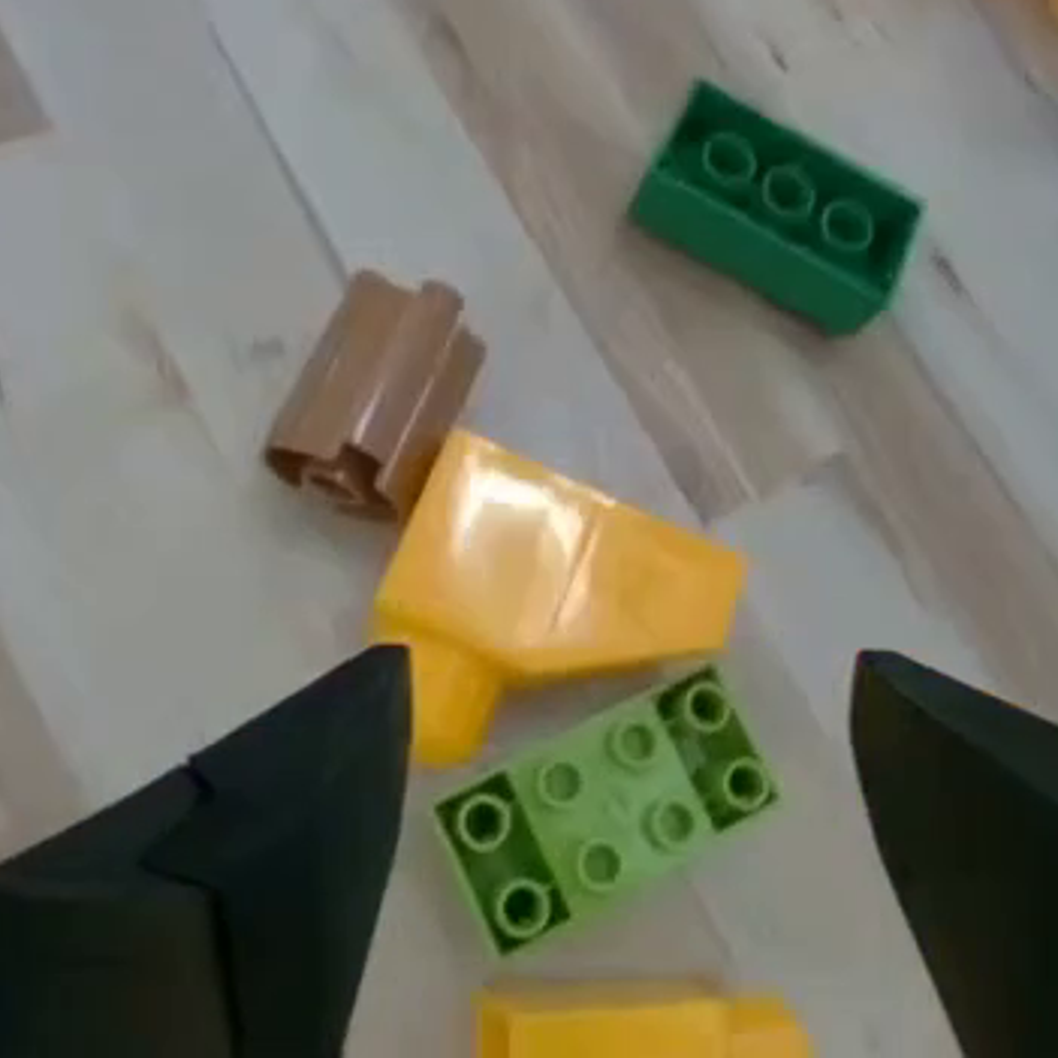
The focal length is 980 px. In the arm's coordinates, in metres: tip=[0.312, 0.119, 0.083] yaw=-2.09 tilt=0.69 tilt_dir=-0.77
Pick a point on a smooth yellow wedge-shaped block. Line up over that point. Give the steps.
Smooth yellow wedge-shaped block: at (634, 1017)
Going straight down, the gripper lands at: (521, 739)
Error right in the picture ≈ 0.019 m
Error up in the picture ≈ -0.046 m
Picture right, in the arm's axes = (cos(yaw), sin(yaw)) = (cos(-2.09), sin(-2.09)) = (-0.496, -0.868)
Picture up, in the arm's axes = (-sin(yaw), cos(yaw)) = (0.868, -0.496)
Move = error right * picture right + error up * picture up = 0.019 * (-0.496, -0.868) + (-0.046) * (0.868, -0.496) = (-0.049, 0.006) m
Target = tip + move = (0.312, 0.119) + (-0.049, 0.006) = (0.263, 0.125) m
Length of the move = sqrt((-0.049)^2 + 0.006^2) = 0.049 m
Lined up before moving (within 0.02 m)? 0.049 >= 0.02, so no
